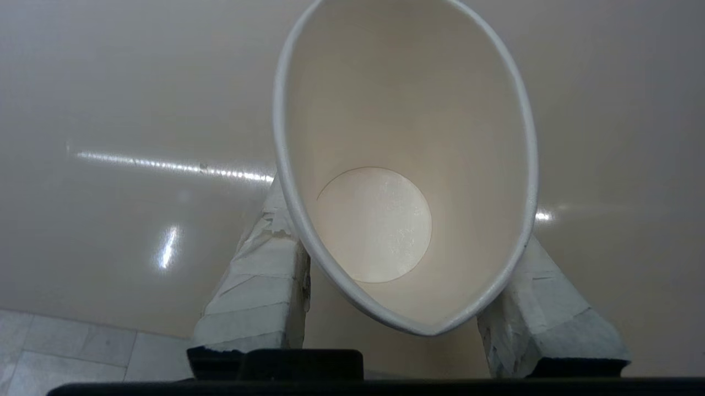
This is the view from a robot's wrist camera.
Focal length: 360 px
the spot at (129, 87) to the spot at (82, 168) depth separation	40 mm
the spot at (198, 119) to the spot at (228, 211) depth separation	54 mm
depth at the spot at (190, 128)	262 mm
